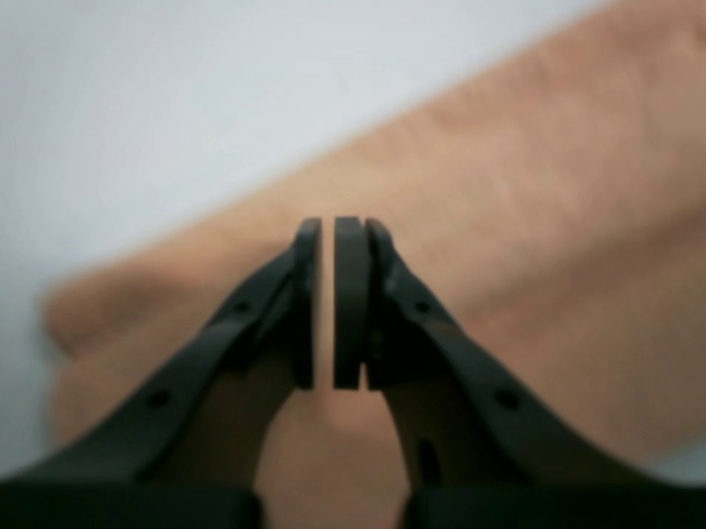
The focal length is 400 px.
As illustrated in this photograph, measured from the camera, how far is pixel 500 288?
154 mm

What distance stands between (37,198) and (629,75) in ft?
0.933

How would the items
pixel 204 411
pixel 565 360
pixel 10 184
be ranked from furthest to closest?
pixel 10 184
pixel 565 360
pixel 204 411

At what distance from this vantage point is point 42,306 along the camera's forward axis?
6.55 inches

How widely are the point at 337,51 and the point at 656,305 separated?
0.557 ft

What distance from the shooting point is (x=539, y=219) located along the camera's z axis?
15.9 centimetres

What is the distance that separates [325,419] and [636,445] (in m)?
0.116

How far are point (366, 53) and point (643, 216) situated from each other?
13.3 centimetres

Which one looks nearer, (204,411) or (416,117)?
(204,411)

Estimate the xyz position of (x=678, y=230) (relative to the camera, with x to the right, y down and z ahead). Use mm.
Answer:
(124, -13, 156)

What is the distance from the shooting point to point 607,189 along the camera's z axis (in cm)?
15.9

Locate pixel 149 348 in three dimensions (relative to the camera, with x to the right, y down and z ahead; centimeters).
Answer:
(-8.5, 3.5, 16.4)

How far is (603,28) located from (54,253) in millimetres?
272

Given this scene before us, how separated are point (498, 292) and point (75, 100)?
23.3 cm

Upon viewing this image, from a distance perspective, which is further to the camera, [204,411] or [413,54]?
[413,54]

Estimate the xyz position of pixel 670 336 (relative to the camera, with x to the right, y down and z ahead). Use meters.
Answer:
(0.117, 0.027, 0.150)

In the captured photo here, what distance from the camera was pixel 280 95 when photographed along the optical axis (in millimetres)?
188

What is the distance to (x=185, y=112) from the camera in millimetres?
195

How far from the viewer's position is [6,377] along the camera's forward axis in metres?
0.192

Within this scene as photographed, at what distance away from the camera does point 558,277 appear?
0.514 ft

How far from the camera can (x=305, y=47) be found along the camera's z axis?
18.9 cm

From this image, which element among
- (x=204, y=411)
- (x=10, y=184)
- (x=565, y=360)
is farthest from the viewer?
(x=10, y=184)
